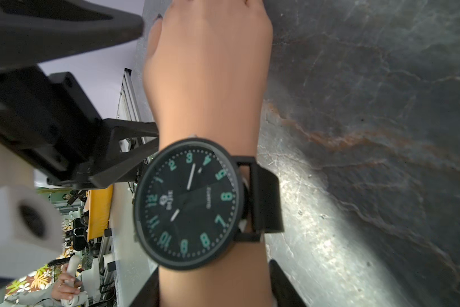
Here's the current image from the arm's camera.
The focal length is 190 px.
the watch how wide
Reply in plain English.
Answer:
Best guess: 58 millimeters.
